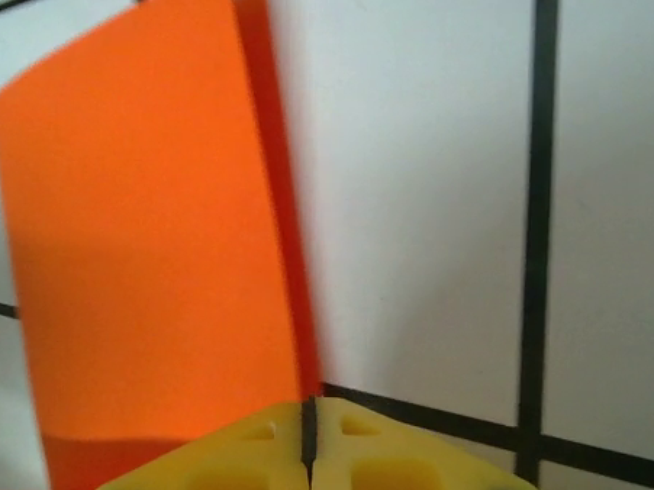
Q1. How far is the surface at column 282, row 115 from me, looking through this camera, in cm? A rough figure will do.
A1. 12

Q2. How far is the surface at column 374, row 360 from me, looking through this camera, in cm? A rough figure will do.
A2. 11

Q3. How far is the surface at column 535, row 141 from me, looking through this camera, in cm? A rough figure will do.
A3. 9

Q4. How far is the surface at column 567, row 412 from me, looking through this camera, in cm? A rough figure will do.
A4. 9

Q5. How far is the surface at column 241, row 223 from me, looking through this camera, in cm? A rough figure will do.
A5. 12

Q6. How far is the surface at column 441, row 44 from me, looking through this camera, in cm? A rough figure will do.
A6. 10

